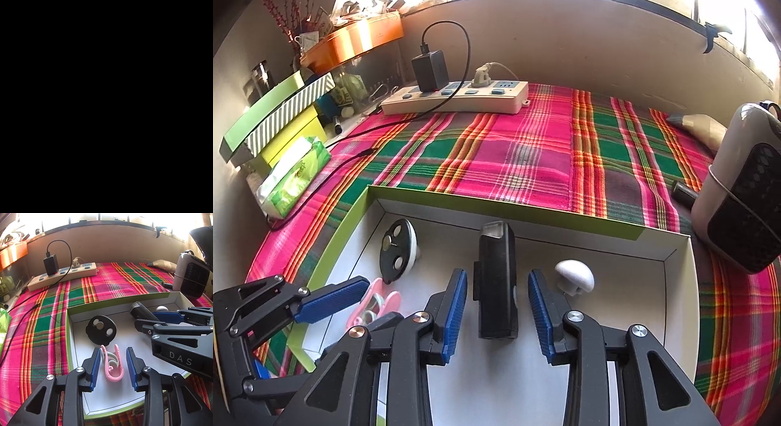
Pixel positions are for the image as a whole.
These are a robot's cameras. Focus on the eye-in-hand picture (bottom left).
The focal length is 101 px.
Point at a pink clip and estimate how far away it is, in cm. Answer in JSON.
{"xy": [113, 365], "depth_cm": 11.6}
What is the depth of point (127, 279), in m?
0.282
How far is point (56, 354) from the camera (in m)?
0.132
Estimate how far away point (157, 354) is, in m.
0.078
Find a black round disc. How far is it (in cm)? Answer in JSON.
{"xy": [101, 332], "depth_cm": 13.5}
